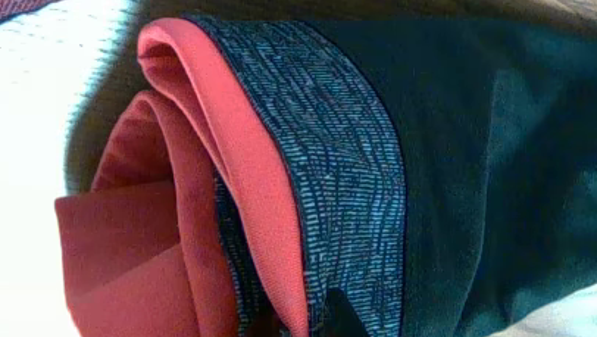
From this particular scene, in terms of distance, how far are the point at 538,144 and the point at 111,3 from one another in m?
0.202

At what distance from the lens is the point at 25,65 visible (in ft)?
0.559

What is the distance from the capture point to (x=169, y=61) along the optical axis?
0.111m

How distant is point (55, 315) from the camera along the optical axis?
27.3 cm

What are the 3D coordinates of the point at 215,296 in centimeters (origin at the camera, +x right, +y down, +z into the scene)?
(-1.7, 2.7, 10.2)

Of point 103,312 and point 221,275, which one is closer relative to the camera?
point 221,275

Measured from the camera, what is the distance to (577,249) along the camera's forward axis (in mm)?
248

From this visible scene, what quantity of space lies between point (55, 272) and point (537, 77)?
25.6cm

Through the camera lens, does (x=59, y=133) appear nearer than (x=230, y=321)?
No

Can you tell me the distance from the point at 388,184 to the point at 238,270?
39mm

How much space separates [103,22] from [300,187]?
117 mm

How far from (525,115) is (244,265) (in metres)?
0.174

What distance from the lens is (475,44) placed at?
0.611 ft

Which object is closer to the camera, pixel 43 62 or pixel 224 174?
pixel 224 174

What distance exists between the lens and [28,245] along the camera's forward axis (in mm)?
232

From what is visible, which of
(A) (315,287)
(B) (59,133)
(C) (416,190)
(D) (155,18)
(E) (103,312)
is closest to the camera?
(A) (315,287)

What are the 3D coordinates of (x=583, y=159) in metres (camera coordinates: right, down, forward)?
(0.142, -0.005, 0.238)

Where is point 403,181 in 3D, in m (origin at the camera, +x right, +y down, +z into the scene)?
(0.025, 0.003, 0.114)

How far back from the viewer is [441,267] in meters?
0.125

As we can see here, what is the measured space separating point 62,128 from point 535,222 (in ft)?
0.745

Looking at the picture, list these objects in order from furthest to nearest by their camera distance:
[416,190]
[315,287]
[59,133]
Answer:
1. [59,133]
2. [416,190]
3. [315,287]

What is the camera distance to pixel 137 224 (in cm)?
16.4

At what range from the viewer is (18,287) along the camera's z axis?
252 mm
